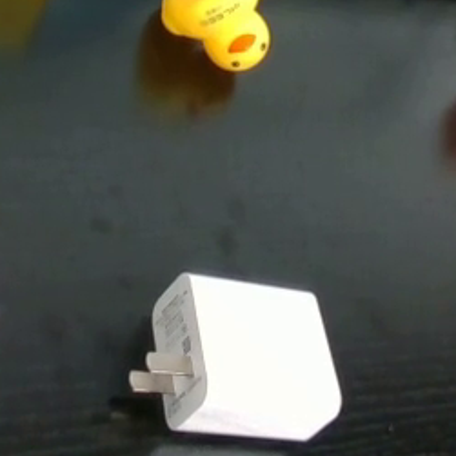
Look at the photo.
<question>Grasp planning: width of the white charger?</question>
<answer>About 0.061 m</answer>
